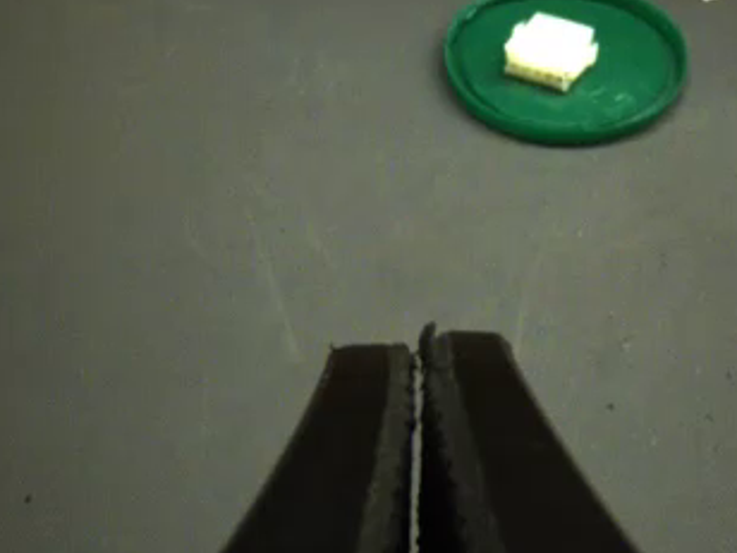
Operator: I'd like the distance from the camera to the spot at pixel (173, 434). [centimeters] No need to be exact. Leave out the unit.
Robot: 35
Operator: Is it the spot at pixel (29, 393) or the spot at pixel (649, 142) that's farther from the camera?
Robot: spot at pixel (649, 142)
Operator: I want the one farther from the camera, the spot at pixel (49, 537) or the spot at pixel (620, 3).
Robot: spot at pixel (620, 3)
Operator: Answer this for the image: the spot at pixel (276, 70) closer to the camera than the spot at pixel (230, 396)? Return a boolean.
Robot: false
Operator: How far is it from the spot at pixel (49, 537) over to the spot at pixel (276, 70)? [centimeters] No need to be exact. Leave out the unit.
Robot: 16
